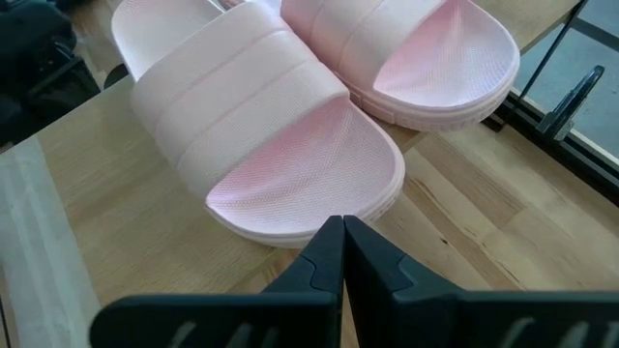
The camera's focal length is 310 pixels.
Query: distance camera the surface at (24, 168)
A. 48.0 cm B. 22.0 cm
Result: B. 22.0 cm
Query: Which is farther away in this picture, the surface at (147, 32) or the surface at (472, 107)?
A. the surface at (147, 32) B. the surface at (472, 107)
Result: A. the surface at (147, 32)
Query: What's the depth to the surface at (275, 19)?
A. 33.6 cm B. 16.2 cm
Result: B. 16.2 cm
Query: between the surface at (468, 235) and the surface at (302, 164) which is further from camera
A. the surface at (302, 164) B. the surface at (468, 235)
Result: B. the surface at (468, 235)
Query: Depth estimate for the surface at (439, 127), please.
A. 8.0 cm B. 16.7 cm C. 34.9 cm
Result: B. 16.7 cm
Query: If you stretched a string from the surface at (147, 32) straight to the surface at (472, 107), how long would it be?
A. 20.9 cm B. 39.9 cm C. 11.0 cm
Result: A. 20.9 cm
